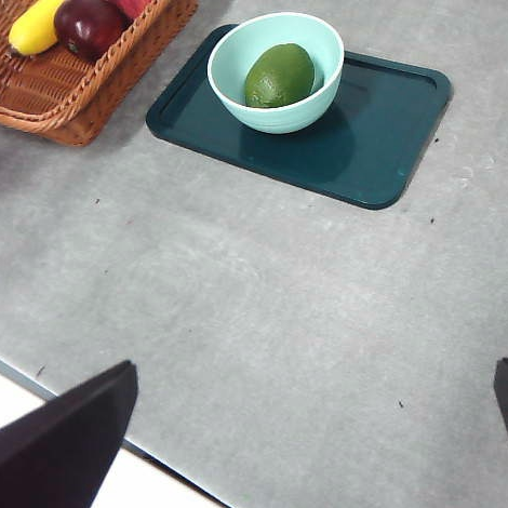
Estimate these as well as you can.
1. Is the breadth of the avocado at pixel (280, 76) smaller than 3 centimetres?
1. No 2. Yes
1
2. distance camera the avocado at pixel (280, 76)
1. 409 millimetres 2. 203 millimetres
1
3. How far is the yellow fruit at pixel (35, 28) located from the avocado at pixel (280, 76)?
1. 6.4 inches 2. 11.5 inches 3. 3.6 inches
2
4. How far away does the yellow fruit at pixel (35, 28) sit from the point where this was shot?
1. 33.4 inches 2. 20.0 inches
2
